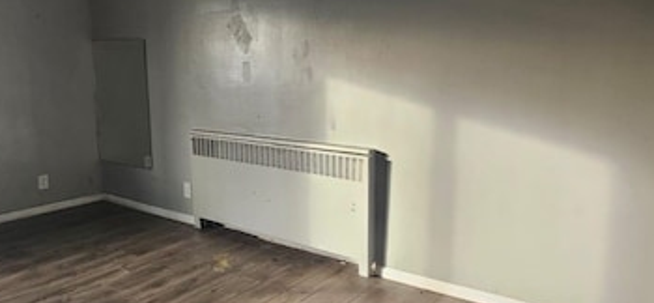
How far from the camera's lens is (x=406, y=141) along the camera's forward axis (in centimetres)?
281

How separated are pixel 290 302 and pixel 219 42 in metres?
1.89

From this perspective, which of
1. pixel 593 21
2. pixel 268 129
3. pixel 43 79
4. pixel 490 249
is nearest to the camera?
pixel 593 21

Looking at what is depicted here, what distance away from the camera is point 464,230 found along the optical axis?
2680 millimetres

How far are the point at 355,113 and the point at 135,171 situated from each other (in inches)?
92.8

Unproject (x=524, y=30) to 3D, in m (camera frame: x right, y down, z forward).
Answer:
(0.95, -0.58, 2.36)

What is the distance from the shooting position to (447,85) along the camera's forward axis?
8.58 ft

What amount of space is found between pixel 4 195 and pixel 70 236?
2.64 feet

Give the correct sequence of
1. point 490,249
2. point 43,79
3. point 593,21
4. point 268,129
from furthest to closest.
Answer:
1. point 43,79
2. point 268,129
3. point 490,249
4. point 593,21

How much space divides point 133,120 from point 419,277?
2.82m

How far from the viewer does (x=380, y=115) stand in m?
2.88

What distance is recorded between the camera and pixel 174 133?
3.99 m

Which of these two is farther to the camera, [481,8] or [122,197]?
[122,197]

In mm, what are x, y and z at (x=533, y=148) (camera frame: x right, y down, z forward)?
(1017, -15, 2416)

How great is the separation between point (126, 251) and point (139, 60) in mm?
1616

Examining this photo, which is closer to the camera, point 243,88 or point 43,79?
point 243,88

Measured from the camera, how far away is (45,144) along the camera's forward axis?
4247 mm

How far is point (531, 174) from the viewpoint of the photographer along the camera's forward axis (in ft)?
8.00

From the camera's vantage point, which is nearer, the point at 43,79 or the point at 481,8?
the point at 481,8

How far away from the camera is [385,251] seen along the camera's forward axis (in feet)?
9.85

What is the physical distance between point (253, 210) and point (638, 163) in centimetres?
233

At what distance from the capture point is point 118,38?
420 cm

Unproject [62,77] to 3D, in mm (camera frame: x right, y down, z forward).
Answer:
(-2294, -644, 4282)
